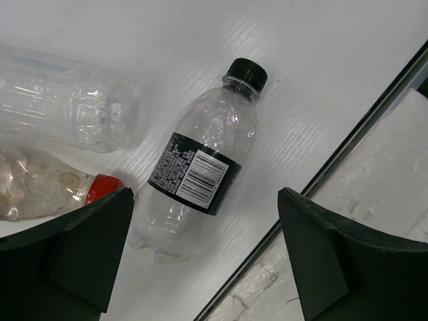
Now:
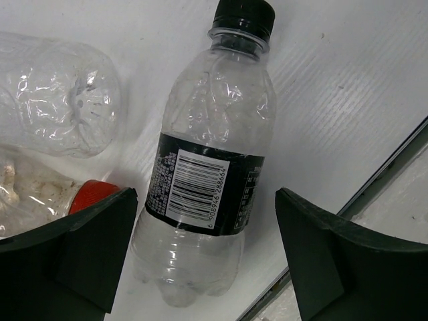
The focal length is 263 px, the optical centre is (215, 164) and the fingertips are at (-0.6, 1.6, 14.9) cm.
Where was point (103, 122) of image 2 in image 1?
[118, 128]
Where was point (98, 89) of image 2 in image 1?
[120, 103]
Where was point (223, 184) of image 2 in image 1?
[221, 179]
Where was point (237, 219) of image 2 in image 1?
[219, 205]
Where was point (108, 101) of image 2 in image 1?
[124, 112]
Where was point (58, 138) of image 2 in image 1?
[93, 133]
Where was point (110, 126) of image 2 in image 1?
[122, 131]
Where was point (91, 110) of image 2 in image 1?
[111, 118]
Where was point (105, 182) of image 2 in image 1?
[112, 177]
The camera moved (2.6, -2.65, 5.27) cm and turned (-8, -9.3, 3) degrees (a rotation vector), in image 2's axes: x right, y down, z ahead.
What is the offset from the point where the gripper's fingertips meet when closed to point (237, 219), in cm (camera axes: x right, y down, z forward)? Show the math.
In image 1: (219, 205)
Lens distortion: small
Corrected for the turn = (219, 205) rotated by (8, 9.3, -3) degrees = (263, 167)
Parallax in y = 167 - 219 = -52 px
Pixels from centre = 167 - 164 = 3 px
Depth = (focal length * move down - pixels from centre * move ahead) / parallax = (263 * (-2.65) - 3 * 5.27) / (-52) = (-696.95 - 15.81) / (-52) = -712.76 / (-52) = 13.7 cm
Right of the camera = (x - centre x) * depth / focal length = (237 - 215) * 13.7 / 263 = 1.1 cm
Down from the camera = (y - centre y) * depth / focal length = (219 - 164) * 13.7 / 263 = 2.9 cm
From the fingertips = (right, down, depth) - fingertips = (1.1, 2.9, 13.7) - (-0.6, 1.6, 14.9) = (1.7, 1.3, -1.2) cm
Would the fingertips close on that exact spot? yes
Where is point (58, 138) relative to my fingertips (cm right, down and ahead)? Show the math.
In image 1: (93, 133)
Lens distortion: small
Corrected for the turn = (93, 133) rotated by (8, 9.3, -3) degrees = (137, 103)
Parallax in x = 137 - 58 = 79 px
Pixels from centre = 137 - 215 = -78 px
Depth = (focal length * move right - pixels from centre * move ahead) / parallax = (263 * 2.6 - (-78) * 5.27) / 79 = (683.8 - (-411.06)) / 79 = 1094.86 / 79 = 13.9 cm
Right of the camera = (x - centre x) * depth / focal length = (58 - 215) * 13.9 / 263 = -8.3 cm
Down from the camera = (y - centre y) * depth / focal length = (138 - 164) * 13.9 / 263 = -1.4 cm
From the fingertips = (right, down, depth) - fingertips = (-8.3, -1.4, 13.9) - (-0.6, 1.6, 14.9) = (-7.7, -3.0, -1.0) cm
Would the fingertips close on that exact spot? no
